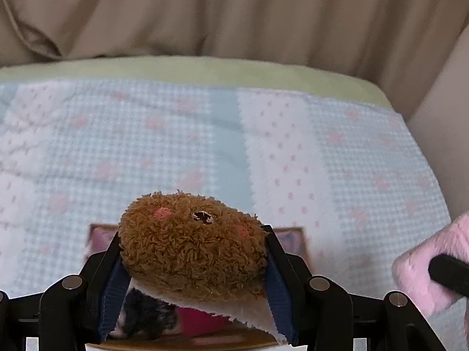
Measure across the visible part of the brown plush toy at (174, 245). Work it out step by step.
True span: about 5.3 cm
Opposite edges: (119, 243), (265, 250)
Span in the image = sqrt((265 - 119)^2 + (250 - 243)^2) = 146 px
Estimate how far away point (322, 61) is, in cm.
81.3
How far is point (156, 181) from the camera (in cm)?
52.7
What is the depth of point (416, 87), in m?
0.705
